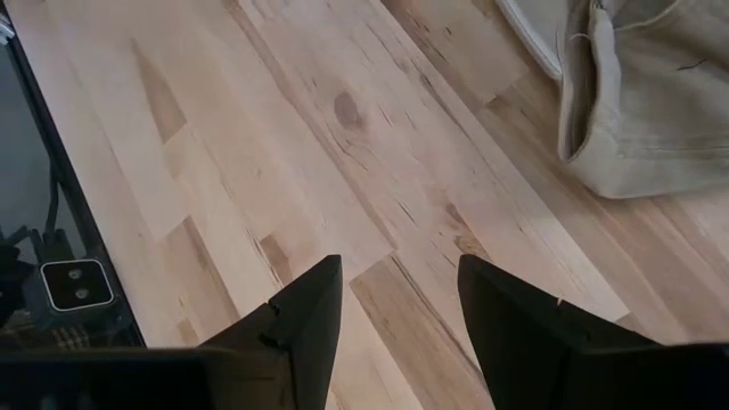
1. Please say if the hat at (x=638, y=103) is on the left or right of the tool.
[A] left [B] right
B
2. If we only count the gripper's forward direction, how far is the hat at (x=638, y=103) from the fingertips?
[A] 23.2 centimeters [B] 10.9 centimeters [C] 15.9 centimeters [D] 33.9 centimeters
B
